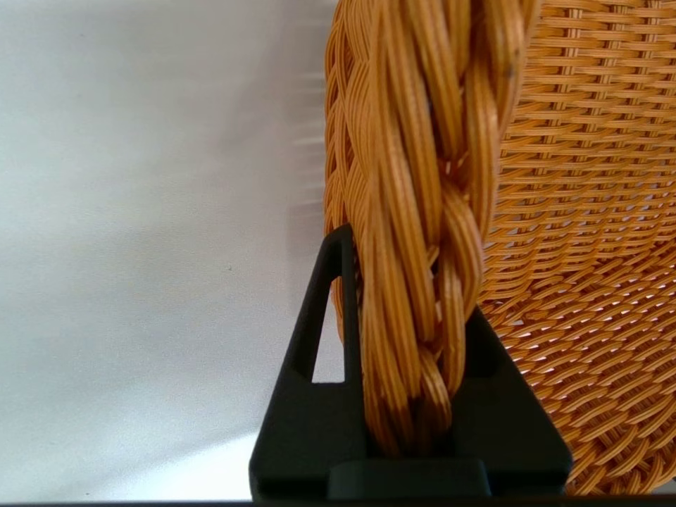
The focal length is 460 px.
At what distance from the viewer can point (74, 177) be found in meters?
0.13

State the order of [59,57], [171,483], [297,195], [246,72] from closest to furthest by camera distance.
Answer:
[59,57] < [246,72] < [297,195] < [171,483]

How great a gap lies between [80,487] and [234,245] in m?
0.12

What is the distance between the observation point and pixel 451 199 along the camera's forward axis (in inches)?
2.47

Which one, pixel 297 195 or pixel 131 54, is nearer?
pixel 131 54

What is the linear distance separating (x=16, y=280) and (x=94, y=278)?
0.02 metres

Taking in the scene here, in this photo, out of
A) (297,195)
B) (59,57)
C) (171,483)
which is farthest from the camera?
(171,483)

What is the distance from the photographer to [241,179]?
0.15m

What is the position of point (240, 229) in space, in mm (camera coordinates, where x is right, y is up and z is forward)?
(-33, 8, 157)

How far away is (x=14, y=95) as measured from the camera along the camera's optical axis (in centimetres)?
11.3

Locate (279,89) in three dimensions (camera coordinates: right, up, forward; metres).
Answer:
(-0.018, 0.050, 0.141)

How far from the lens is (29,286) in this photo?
5.33 inches

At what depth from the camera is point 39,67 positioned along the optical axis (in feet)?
0.37

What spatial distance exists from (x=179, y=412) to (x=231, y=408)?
0.070 feet

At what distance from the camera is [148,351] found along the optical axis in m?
0.16

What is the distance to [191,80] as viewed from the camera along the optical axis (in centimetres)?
12.9

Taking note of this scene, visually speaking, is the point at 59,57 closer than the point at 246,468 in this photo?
Yes

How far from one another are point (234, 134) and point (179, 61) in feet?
0.08

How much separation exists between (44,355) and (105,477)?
6.5 centimetres

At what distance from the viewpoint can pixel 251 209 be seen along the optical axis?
0.15 m

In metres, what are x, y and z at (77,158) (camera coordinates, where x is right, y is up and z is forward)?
(-0.071, 0.026, 0.126)

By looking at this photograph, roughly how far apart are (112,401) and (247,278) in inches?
2.60

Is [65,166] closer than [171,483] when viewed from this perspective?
Yes
